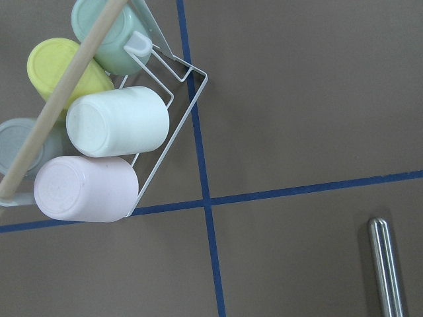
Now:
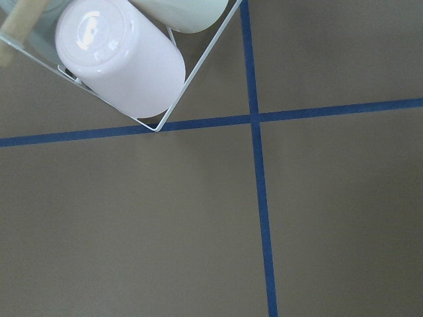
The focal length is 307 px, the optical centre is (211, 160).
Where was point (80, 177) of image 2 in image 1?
[69, 256]
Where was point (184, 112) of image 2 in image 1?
[149, 200]
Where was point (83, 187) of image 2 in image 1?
[72, 263]
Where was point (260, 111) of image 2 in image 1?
[211, 197]
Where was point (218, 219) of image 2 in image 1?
[181, 287]
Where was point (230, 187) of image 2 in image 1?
[189, 260]
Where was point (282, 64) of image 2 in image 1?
[227, 157]
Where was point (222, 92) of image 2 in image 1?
[180, 181]
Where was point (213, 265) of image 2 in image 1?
out of view
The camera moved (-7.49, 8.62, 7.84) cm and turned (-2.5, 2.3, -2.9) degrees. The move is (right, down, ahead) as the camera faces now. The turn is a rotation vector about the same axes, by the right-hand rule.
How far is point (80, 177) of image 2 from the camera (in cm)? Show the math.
Match in image 1: (69, 256)
Lens distortion: small
Without the rotation = (69, 256) rotated by (2.5, -2.3, 2.9) degrees = (51, 236)
Disparity in y = 236 − 177 = 59 px
Pixels from centre = 236 − 160 = 76 px
Depth = (focal length × move down − pixels from centre × move ahead) / disparity = (307 × 8.62 − 76 × 7.84) / 59 = (2646.34 − 595.84) / 59 = 2050.5 / 59 = 34.8 cm
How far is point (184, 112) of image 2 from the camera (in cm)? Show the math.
Match in image 1: (149, 200)
Lens distortion: small
Without the rotation = (149, 200) rotated by (2.5, -2.3, 2.9) degrees = (135, 183)
Disparity in y = 183 − 112 = 71 px
Pixels from centre = 183 − 160 = 23 px
Depth = (focal length × move down − pixels from centre × move ahead) / disparity = (307 × 8.62 − 23 × 7.84) / 71 = (2646.34 − 180.32) / 71 = 2466.02 / 71 = 34.7 cm
